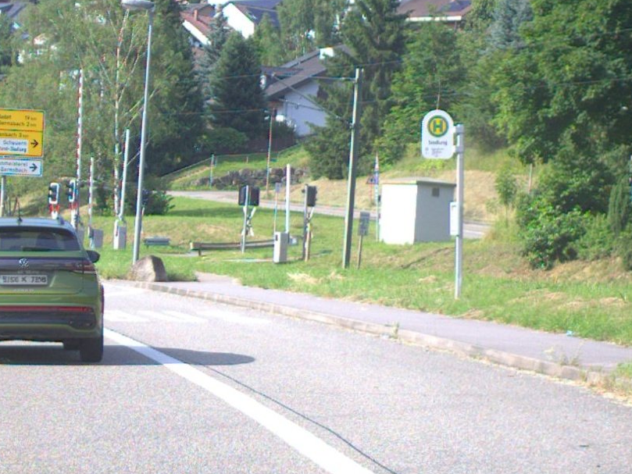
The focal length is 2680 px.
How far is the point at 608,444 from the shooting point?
62.1ft

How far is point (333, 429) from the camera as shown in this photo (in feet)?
63.4

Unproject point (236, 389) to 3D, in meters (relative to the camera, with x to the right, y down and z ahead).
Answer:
(-0.69, 1.32, 23.45)

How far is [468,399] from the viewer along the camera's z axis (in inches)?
914

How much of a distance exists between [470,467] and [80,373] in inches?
365

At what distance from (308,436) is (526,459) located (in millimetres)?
1792

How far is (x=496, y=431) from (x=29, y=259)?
7.74 m

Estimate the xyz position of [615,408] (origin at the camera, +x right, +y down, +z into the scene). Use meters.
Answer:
(2.48, 1.42, 22.43)

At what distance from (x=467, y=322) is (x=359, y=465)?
2030 cm

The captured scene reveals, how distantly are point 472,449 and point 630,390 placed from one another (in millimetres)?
6522

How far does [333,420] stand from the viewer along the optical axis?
20108mm

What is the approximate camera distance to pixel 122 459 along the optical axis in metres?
16.8

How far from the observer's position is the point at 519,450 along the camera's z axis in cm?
1809

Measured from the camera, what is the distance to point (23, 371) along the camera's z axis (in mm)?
25573

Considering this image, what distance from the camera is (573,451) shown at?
18148mm

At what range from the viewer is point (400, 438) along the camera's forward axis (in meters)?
18.7

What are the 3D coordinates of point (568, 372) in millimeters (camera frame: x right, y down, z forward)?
(2535, 1362, 27099)

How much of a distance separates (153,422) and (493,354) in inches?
439
